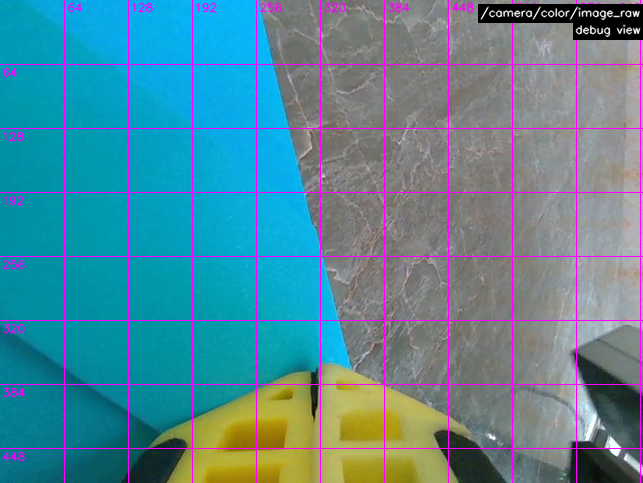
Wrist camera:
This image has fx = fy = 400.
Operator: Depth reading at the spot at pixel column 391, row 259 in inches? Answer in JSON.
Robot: {"estimate_in": 5}
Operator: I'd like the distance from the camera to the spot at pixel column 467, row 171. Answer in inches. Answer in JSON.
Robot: {"estimate_in": 6}
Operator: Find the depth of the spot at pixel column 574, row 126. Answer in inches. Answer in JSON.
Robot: {"estimate_in": 11}
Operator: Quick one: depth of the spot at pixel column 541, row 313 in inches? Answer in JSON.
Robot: {"estimate_in": 10}
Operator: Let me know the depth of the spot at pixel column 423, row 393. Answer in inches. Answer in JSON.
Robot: {"estimate_in": 6}
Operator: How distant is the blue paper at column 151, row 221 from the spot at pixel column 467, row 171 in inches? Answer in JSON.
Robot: {"estimate_in": 5}
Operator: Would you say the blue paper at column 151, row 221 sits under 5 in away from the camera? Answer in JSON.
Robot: {"estimate": true}
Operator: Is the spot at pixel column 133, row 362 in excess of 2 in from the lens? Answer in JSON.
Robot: {"estimate": true}
